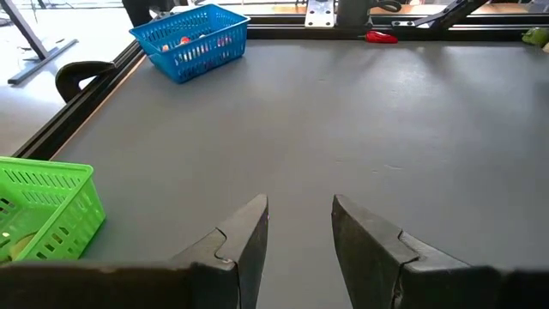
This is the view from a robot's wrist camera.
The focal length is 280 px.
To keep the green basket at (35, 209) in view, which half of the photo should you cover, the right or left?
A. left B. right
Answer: B
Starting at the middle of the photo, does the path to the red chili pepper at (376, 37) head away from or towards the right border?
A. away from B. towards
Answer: B
